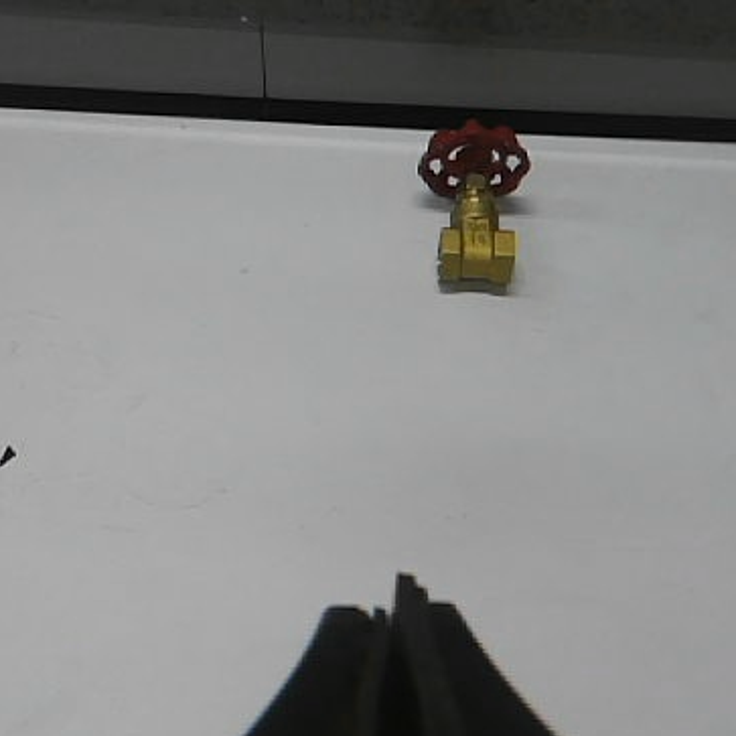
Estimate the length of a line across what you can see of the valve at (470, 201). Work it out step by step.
Physical span ≈ 7.3 cm
Edges: (465, 278), (476, 122)
Span in pixels = sqrt((476 - 465)^2 + (278 - 122)^2) = 156 px
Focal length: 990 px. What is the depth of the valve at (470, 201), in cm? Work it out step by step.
Depth = focal length * physical span / span in pixels = 990 * 7.3 / 156 = 46.3 cm
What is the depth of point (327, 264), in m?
0.466
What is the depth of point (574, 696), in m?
0.336
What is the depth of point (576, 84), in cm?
52.3
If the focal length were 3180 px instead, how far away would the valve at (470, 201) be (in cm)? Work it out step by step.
Depth = focal length * physical span / span in pixels = 3180 * 7.3 / 156 = 148.8 cm
